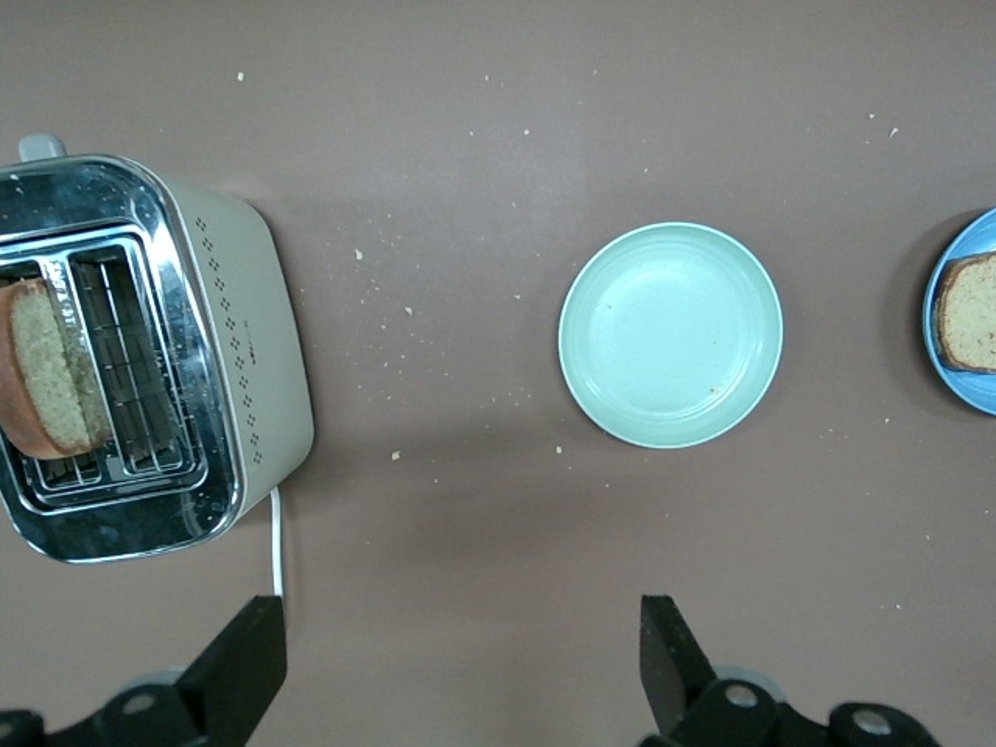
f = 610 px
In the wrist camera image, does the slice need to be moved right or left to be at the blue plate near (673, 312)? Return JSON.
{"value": "right"}
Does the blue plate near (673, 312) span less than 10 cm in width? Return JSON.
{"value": false}
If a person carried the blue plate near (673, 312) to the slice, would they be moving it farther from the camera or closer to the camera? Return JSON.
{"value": "closer"}
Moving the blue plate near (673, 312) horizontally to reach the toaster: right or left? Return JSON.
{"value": "left"}
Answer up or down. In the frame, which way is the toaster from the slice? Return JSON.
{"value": "up"}
